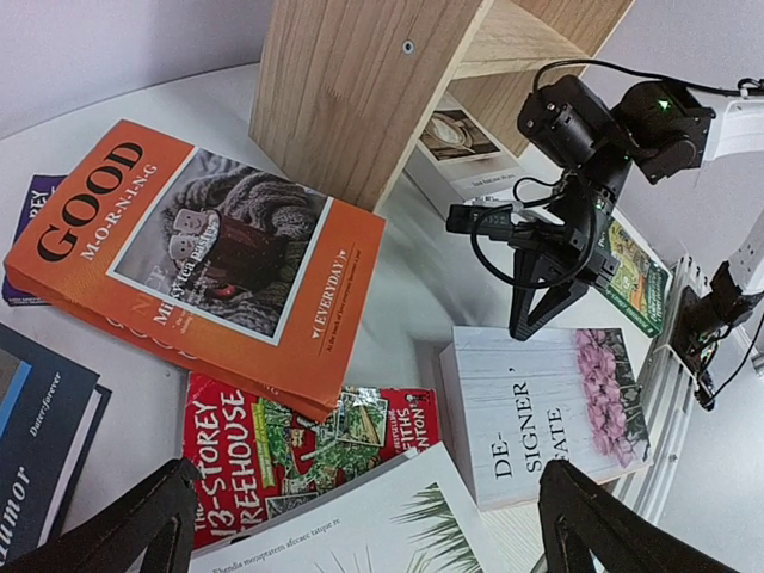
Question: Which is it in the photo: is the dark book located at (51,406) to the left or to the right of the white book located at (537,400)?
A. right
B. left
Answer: B. left

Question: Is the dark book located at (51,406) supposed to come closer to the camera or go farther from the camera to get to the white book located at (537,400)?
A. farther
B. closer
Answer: A. farther

